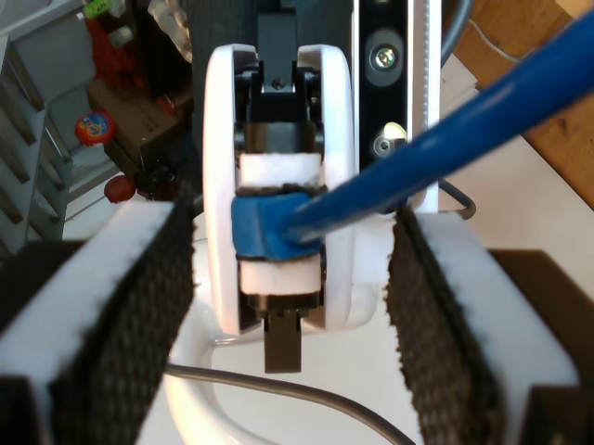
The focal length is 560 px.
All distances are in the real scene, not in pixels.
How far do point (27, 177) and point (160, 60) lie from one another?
1.275 meters

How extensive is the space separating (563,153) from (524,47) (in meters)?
0.392

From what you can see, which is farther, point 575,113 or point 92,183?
point 92,183

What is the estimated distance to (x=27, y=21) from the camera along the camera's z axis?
302.6 centimetres

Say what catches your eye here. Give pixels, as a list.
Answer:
- held boot [264,233]

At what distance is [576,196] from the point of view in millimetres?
1975

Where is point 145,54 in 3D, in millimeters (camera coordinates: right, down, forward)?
(-864, -907, 3099)

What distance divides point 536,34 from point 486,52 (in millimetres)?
214

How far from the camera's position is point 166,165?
3930mm

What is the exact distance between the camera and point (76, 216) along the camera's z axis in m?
4.580

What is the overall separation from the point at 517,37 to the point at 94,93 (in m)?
2.690

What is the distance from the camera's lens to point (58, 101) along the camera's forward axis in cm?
383.7

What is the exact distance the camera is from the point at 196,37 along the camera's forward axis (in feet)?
3.908

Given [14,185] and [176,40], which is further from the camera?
[14,185]

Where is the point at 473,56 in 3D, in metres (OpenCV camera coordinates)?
(0.582, -0.565, 1.951)

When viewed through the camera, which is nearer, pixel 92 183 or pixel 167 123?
pixel 167 123

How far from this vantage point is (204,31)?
113.9 cm

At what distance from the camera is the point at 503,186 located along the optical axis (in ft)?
6.354
